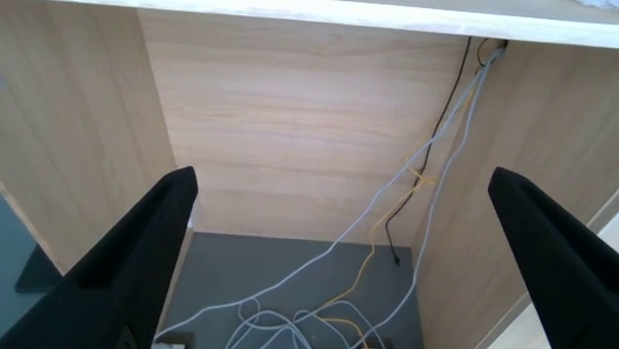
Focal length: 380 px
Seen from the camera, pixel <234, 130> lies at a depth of 102.4 centimeters.
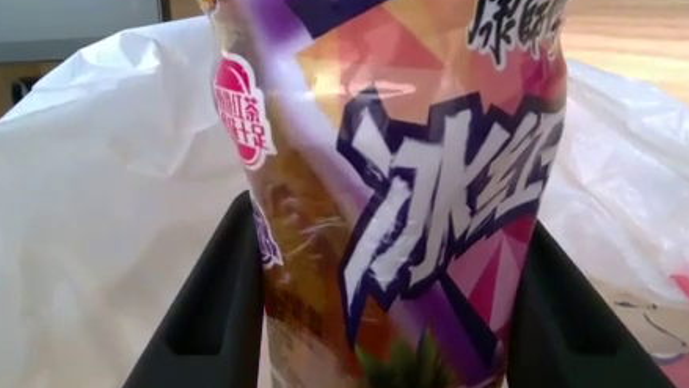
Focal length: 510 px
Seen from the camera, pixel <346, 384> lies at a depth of 8.7 centimeters.
